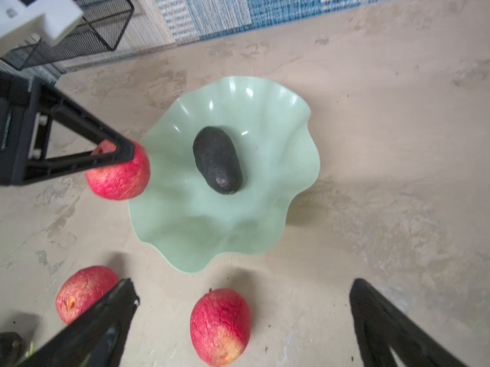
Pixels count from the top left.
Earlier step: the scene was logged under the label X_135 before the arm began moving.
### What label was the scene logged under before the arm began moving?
X_135

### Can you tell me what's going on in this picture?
A black robotic gripper holds a red fruit beside a pale green wavy-edged dish with a dark oval object in it, while more red fruits lie on the tabletop.

### Range to the red apple located at (122, 179) in inches? Write numbers in words.
Eight inches.

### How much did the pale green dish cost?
Can't tell from the photo.

### How far left or right of the fingertips is the red apple located at (122, 179) in inches? Write numbers in words.
Four inches to the left.

